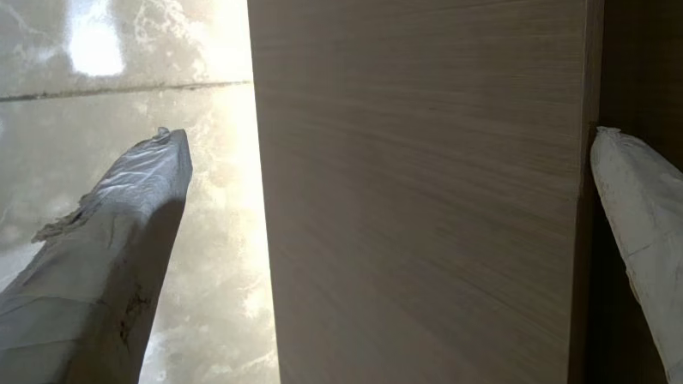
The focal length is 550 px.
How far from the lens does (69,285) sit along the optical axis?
0.080m

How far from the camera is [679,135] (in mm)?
111

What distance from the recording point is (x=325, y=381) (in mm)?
304

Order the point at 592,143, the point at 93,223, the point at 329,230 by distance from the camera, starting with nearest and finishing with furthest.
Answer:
the point at 93,223
the point at 592,143
the point at 329,230

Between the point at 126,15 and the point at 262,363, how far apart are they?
40.0 cm

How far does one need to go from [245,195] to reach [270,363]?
204mm

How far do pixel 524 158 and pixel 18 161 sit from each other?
49.5cm

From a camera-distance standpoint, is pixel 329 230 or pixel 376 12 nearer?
pixel 376 12

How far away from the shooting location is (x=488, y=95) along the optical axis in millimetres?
147

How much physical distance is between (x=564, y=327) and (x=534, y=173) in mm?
38

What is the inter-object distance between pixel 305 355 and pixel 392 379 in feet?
0.377

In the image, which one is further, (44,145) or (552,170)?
(44,145)

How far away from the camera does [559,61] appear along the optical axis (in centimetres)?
12.4

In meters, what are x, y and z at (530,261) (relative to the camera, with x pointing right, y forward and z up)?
(0.048, 0.142, -0.018)

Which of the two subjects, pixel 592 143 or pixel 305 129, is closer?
pixel 592 143

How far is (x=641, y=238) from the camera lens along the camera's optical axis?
0.098m

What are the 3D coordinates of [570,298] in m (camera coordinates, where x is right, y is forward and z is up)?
(0.054, 0.131, -0.025)

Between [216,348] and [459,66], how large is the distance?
0.533m

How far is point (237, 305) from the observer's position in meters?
0.617

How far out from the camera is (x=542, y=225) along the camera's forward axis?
0.445 ft

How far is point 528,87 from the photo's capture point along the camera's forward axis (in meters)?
0.133

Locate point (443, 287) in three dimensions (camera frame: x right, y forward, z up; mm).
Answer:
(33, 181, -31)

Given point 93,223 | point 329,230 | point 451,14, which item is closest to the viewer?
point 93,223
